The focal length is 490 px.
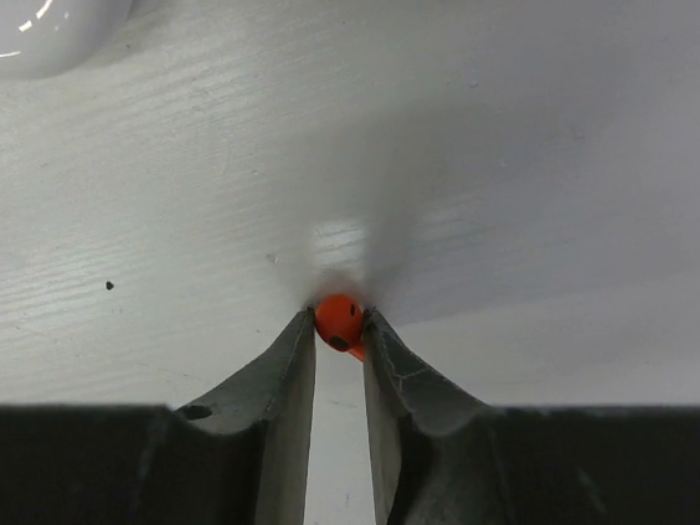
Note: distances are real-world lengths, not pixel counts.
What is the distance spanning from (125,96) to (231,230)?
4.0cm

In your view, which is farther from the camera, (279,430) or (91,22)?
(91,22)

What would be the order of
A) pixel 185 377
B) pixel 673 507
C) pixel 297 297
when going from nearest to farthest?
pixel 673 507, pixel 297 297, pixel 185 377

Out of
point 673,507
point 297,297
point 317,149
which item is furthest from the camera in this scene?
point 297,297

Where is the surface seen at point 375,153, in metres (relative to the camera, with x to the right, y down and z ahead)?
(0.006, -0.025, 0.113)

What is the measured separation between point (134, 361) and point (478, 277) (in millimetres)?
116

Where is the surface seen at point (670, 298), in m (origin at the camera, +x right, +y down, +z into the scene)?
(0.096, 0.011, 0.145)

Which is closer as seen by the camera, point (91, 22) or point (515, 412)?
point (515, 412)

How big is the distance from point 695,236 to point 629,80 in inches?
2.10

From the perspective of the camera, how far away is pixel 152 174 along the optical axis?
116mm

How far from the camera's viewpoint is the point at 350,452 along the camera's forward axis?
0.20 m

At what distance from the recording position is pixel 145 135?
109 millimetres

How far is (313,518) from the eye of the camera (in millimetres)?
249

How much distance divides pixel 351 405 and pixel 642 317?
0.10 m

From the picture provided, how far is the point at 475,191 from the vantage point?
0.12 metres

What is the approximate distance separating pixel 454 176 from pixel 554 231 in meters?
0.03

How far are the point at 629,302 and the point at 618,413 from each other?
12.9 cm

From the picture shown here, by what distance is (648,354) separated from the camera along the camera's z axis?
0.532ft

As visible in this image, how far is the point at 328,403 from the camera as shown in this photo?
180 millimetres

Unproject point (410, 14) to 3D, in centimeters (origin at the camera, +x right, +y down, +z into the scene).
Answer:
(1.2, -4.8, 9.3)

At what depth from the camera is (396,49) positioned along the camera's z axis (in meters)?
0.10

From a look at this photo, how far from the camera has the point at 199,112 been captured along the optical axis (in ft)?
0.35

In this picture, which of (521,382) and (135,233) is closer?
(135,233)
